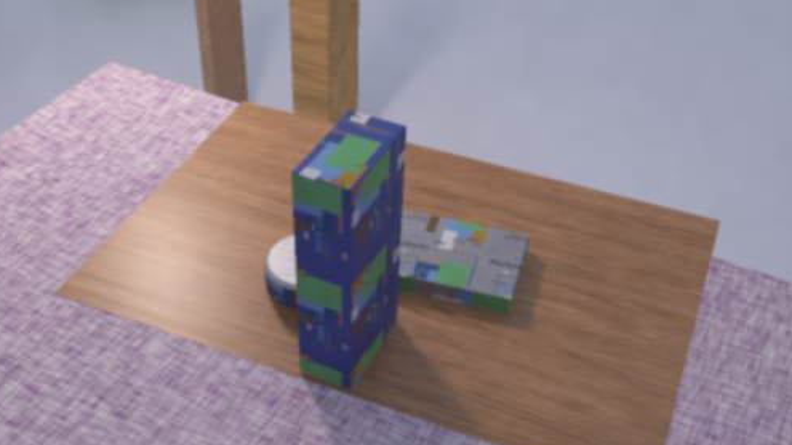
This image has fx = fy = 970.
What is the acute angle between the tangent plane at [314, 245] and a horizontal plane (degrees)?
90

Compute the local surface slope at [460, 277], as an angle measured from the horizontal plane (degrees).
0

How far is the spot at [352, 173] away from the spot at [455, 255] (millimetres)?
268

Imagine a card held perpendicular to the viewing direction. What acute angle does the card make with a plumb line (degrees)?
39

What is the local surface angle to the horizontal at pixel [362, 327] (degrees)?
90

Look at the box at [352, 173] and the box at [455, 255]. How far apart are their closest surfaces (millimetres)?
34

